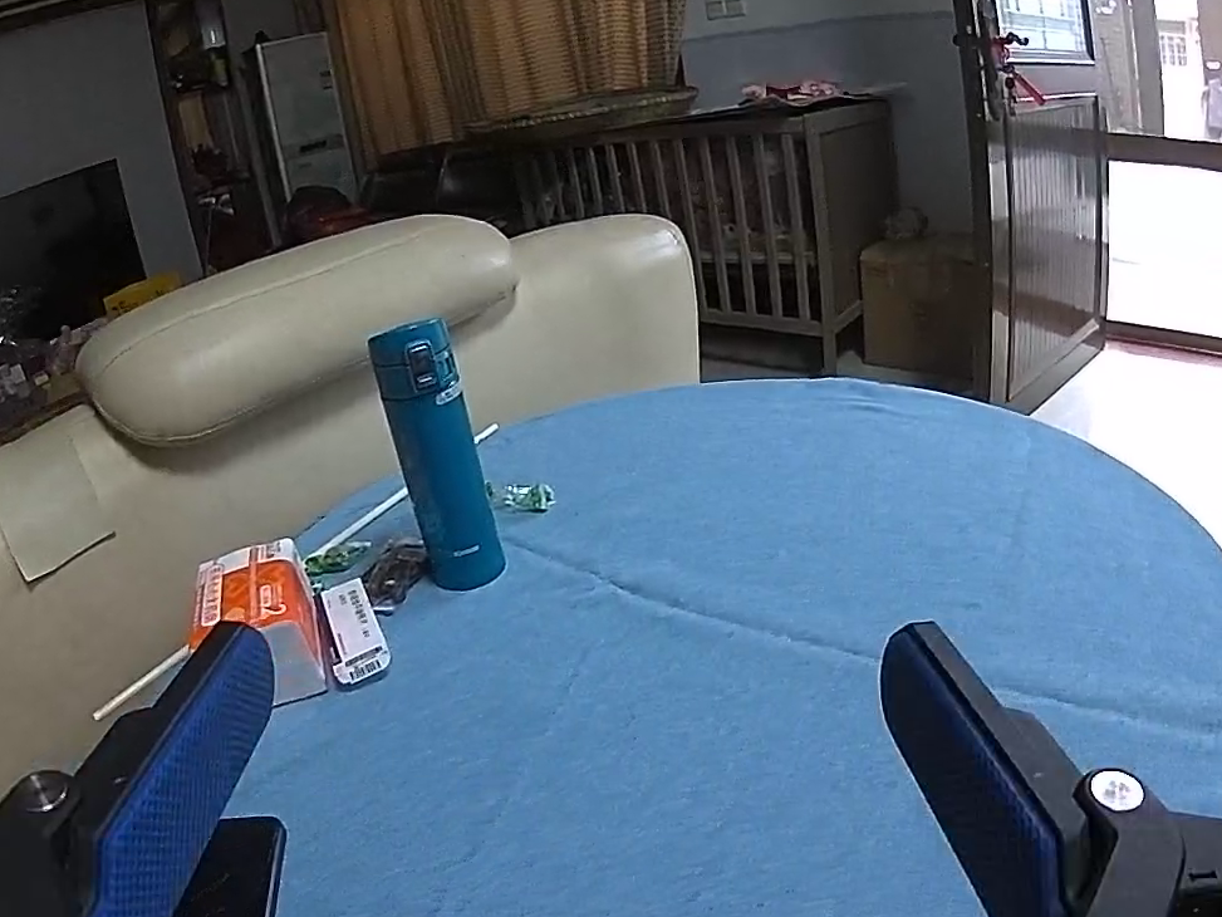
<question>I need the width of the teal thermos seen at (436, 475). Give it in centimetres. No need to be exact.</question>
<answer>Looks like 6 centimetres.</answer>
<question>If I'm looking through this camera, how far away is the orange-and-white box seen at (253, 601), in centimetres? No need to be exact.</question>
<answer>52 centimetres or so.</answer>
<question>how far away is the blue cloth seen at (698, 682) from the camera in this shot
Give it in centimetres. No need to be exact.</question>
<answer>It's 49 centimetres away.</answer>
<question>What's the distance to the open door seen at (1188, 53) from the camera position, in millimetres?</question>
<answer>Maybe 1774 millimetres.</answer>
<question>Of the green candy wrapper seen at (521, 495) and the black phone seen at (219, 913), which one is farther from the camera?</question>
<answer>The green candy wrapper is deeper.</answer>
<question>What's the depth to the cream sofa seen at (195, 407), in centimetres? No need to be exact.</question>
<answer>68 centimetres, roughly.</answer>
